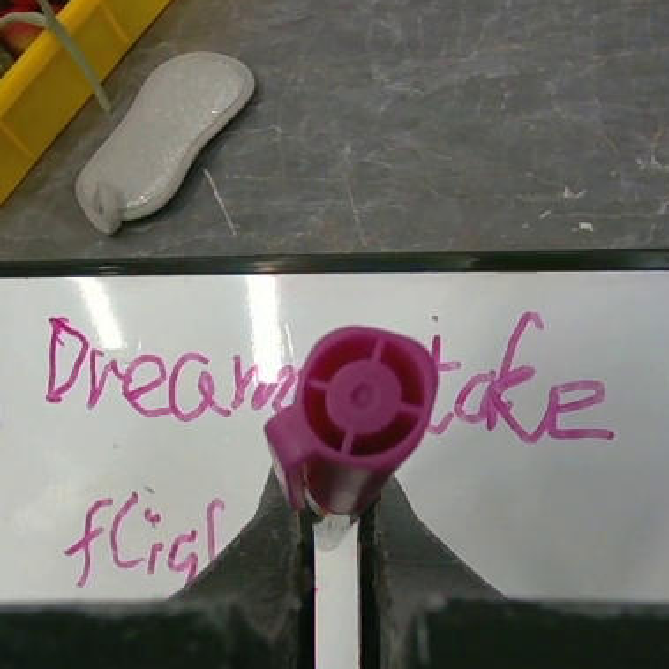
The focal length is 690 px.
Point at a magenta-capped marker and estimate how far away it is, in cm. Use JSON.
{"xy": [359, 415], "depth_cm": 6.6}
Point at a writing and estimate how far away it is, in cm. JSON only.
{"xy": [131, 548], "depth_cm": 25.7}
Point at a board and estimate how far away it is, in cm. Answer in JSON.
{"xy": [622, 451], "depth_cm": 19.3}
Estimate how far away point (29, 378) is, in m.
0.25
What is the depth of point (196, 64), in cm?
49.8
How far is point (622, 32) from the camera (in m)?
0.42
